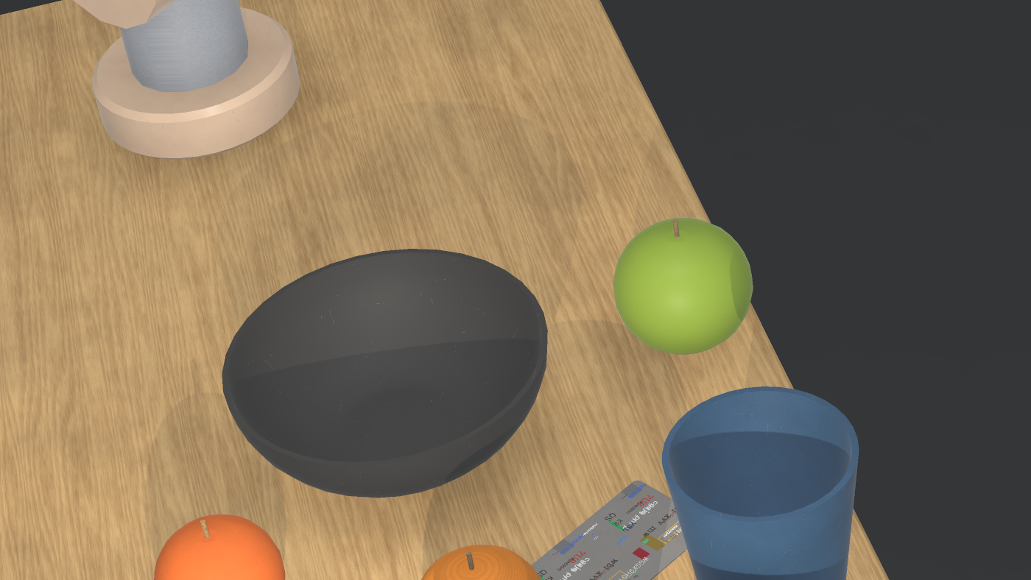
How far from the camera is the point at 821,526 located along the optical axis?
3.625 feet

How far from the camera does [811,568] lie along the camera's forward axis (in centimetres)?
112.2

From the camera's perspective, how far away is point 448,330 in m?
1.364

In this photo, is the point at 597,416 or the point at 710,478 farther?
the point at 597,416

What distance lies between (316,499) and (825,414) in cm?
29.7

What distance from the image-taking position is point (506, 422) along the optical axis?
1252 millimetres

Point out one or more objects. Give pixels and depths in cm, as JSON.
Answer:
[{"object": "card", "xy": [619, 540], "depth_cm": 125.0}]

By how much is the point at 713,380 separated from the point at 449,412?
0.465 feet

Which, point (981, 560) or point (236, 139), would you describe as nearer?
point (236, 139)

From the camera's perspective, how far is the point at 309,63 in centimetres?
162.5

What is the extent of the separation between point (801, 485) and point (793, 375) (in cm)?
150.3

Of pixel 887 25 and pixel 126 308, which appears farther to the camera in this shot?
pixel 887 25

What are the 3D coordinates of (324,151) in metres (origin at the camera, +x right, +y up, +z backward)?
(-0.118, 0.085, -1.546)

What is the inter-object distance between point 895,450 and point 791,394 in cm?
143.9

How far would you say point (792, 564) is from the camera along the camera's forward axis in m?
1.114

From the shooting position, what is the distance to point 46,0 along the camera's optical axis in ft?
11.423

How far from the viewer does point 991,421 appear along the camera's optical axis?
257.7 centimetres

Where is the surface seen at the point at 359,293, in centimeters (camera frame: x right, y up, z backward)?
(-8.5, -0.2, -136.8)
